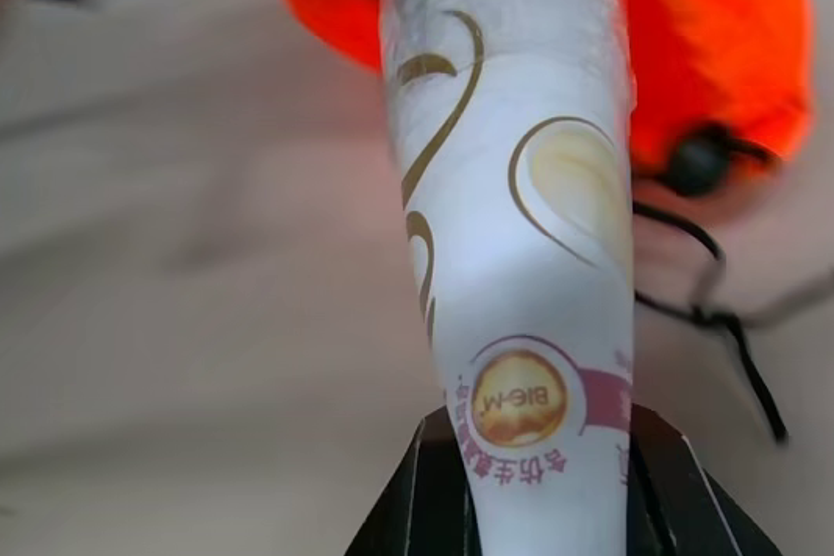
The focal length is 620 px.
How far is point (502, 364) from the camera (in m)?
0.066
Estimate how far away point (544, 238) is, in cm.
6.9
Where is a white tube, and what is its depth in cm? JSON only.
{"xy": [509, 78], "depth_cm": 8.0}
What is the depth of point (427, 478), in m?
0.069
